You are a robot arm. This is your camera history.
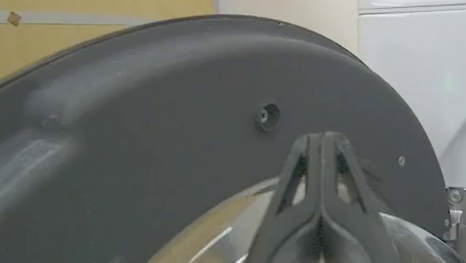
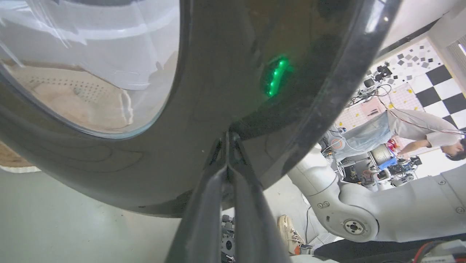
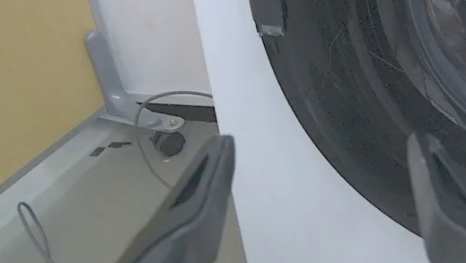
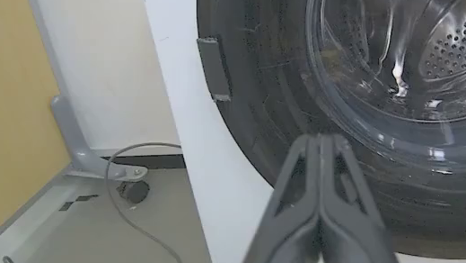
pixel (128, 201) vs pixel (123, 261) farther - pixel (128, 201)
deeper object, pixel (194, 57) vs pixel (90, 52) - pixel (90, 52)
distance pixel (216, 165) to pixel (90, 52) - 70.9 cm
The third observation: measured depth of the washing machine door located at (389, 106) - 30.7 cm
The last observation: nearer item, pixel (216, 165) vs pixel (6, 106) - pixel (216, 165)
